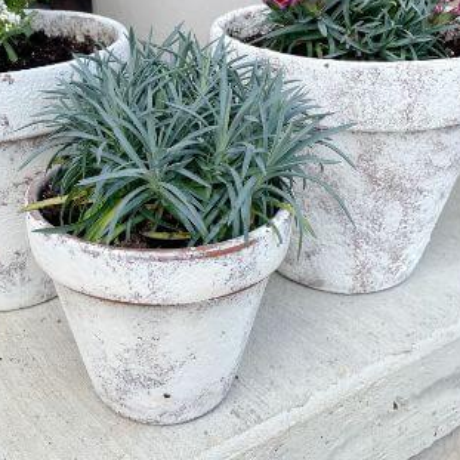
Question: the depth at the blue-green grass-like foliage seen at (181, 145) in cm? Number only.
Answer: 71.9

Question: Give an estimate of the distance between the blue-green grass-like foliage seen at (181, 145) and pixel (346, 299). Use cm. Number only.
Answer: 24.9

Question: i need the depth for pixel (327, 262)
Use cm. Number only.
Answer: 89.6

